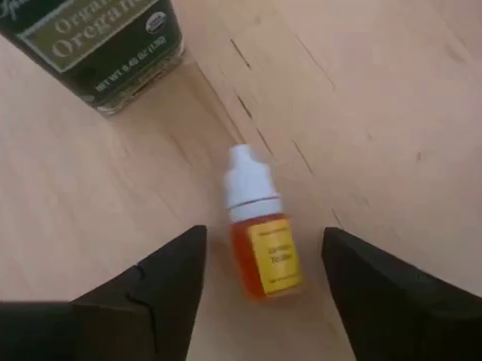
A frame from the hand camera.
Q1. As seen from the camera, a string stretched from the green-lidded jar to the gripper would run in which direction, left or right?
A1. right

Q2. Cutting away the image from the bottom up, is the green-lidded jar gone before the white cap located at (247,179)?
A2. no

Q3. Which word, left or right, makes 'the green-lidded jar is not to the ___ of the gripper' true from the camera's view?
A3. right

